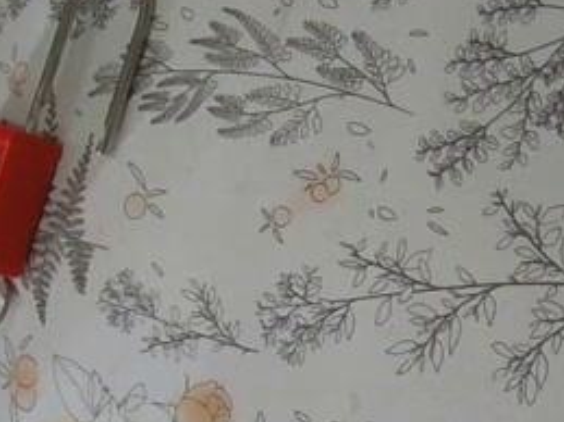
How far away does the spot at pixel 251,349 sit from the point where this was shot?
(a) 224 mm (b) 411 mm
a
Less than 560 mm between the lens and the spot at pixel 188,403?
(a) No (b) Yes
b
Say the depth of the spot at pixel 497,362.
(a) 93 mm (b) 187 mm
b
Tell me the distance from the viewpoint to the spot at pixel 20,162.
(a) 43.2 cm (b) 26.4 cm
b
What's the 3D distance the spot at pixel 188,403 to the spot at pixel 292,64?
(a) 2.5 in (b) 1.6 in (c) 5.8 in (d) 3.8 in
d
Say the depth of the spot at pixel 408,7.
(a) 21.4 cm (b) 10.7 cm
a
